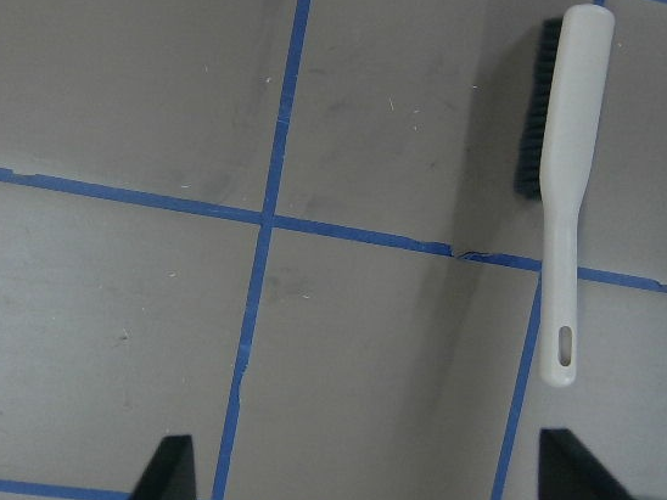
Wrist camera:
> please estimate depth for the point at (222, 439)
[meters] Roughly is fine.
I'd say 0.46 meters.
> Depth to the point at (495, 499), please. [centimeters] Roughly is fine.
The point at (495, 499) sits about 50 centimeters away.
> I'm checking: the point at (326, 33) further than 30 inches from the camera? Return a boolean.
false
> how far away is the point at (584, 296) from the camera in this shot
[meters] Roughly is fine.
Close to 0.49 meters.
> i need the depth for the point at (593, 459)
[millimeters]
I'd say 130 millimeters.
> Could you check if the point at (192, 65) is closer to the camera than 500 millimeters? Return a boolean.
true
